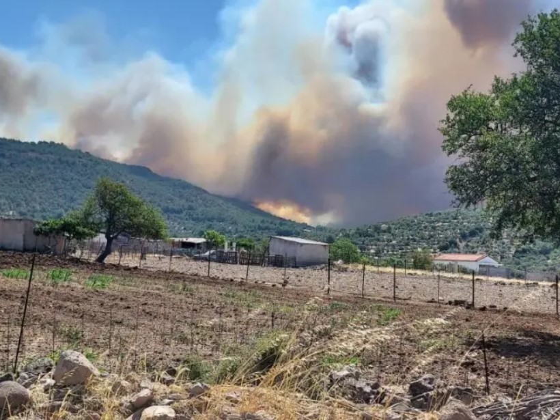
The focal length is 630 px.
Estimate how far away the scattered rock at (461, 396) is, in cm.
781.2
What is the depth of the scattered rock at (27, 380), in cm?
745.3
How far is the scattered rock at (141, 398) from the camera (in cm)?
636.7
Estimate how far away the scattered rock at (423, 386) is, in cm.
786.7
